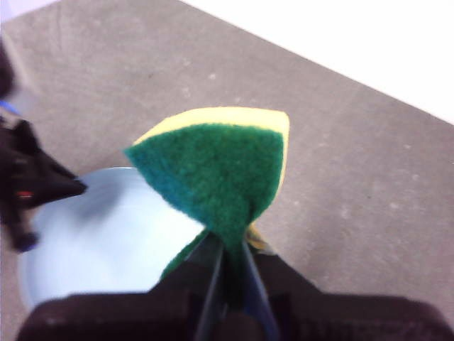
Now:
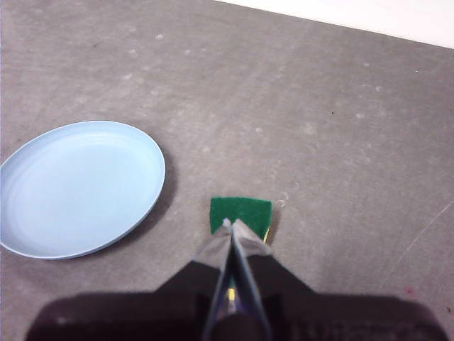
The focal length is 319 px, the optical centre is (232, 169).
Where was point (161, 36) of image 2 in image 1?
[214, 76]
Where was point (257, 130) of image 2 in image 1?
[295, 204]
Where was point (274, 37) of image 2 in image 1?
[322, 97]
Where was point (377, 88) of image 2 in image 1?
[414, 176]
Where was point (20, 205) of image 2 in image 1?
[71, 251]
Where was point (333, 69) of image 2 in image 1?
[374, 147]
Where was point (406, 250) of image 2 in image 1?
out of view
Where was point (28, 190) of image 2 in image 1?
[79, 236]
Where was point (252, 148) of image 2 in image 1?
[289, 223]
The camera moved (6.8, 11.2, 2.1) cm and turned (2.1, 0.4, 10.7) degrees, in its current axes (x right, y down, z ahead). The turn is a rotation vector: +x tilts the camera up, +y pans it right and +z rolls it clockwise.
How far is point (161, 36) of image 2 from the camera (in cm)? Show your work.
In image 1: (214, 76)
Lens distortion: small
Without the rotation = (214, 76) rotated by (-2.1, -0.4, -10.7) degrees = (196, 94)
Disparity in y = 94 - 36 = 58 px
Pixels from centre = 94 - 169 = -75 px
Depth = (focal length · move down - pixels from centre · move ahead) / disparity = (319 · 11.2 - (-75) · 2.1) / 58 = (3572.8 - (-157.5)) / 58 = 3730.3 / 58 = 64.3 cm
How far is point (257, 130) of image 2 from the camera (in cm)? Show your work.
In image 1: (295, 204)
Lens distortion: small
Without the rotation = (295, 204) rotated by (-2.1, -0.4, -10.7) degrees = (299, 204)
Disparity in y = 204 - 130 = 74 px
Pixels from centre = 204 - 169 = 35 px
Depth = (focal length · move down - pixels from centre · move ahead) / disparity = (319 · 11.2 - 35 · 2.1) / 74 = (3572.8 - 73.5) / 74 = 3499.3 / 74 = 47.3 cm
